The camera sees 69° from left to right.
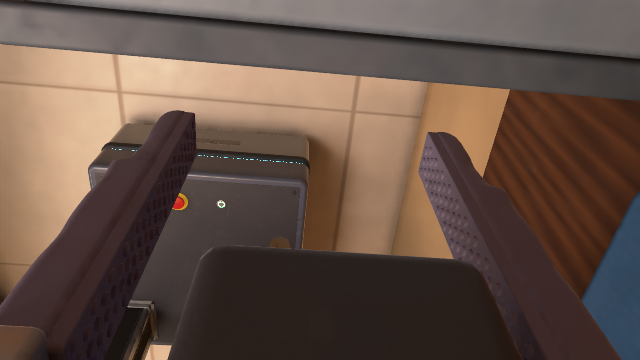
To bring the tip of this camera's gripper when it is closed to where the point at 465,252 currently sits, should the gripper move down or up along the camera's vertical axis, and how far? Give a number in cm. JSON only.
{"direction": "down", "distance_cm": 3.2}

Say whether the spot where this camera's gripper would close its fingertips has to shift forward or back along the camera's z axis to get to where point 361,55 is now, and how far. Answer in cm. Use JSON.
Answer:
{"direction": "forward", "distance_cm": 16.2}

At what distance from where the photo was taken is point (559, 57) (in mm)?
335

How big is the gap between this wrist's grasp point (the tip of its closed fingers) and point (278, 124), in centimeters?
108.9

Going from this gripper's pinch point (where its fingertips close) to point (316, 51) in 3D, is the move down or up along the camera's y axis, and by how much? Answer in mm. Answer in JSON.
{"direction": "up", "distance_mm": 77}

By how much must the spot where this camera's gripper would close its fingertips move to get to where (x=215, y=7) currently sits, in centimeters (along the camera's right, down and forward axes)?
(-6.7, -10.2, 14.5)

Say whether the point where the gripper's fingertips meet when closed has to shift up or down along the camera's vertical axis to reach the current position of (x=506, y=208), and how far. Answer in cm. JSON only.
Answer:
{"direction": "down", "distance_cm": 2.1}

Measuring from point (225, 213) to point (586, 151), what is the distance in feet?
2.58

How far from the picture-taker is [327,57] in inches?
13.02

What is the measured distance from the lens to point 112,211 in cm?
10.6

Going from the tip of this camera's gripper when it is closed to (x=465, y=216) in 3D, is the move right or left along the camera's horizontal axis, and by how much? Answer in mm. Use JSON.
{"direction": "right", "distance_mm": 42}

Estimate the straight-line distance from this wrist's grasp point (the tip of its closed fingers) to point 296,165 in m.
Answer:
0.92

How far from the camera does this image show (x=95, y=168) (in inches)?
39.68

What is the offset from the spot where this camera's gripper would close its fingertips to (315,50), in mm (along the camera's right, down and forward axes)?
(0, -78, 160)

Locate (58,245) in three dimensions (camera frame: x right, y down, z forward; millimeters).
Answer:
(-53, 13, 95)

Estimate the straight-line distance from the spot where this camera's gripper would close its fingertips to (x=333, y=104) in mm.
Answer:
1066

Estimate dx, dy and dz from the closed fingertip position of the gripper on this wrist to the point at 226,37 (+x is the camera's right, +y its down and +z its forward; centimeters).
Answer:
(-6.1, -8.5, 15.4)

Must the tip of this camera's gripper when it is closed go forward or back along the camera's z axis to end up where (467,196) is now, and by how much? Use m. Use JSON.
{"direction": "back", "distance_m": 0.039}

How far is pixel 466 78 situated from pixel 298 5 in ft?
0.43

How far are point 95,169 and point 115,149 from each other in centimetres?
8.1
